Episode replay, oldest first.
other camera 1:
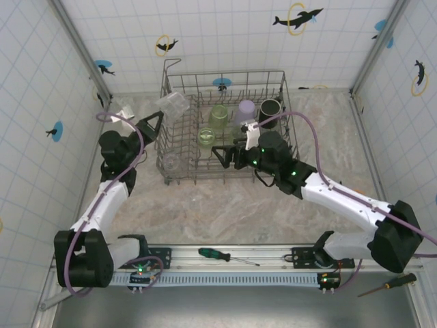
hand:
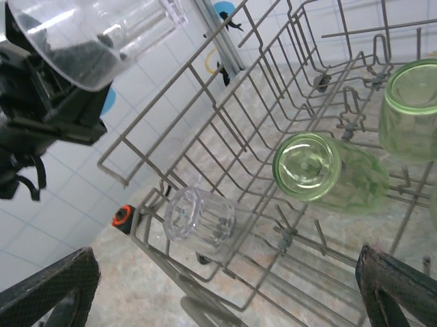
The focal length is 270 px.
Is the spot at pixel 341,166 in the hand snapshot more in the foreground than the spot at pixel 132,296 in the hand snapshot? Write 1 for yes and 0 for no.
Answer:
1
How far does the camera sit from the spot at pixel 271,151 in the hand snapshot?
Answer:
about 46.7 cm
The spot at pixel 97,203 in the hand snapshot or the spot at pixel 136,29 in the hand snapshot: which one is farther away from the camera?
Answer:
the spot at pixel 97,203 in the hand snapshot
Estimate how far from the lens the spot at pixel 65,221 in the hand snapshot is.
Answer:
about 61.7 cm
